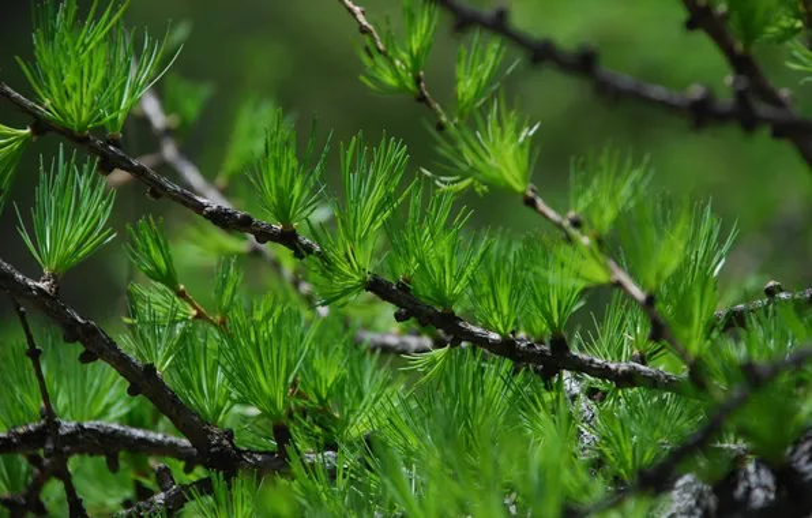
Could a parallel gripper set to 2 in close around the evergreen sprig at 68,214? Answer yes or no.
yes
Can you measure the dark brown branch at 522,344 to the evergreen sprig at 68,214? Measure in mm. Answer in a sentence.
The direct distance between the dark brown branch at 522,344 and the evergreen sprig at 68,214 works out to 117 mm.
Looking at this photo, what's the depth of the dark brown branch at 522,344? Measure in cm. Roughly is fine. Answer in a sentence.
From the viewpoint of this photo, the dark brown branch at 522,344 is 32 cm away.
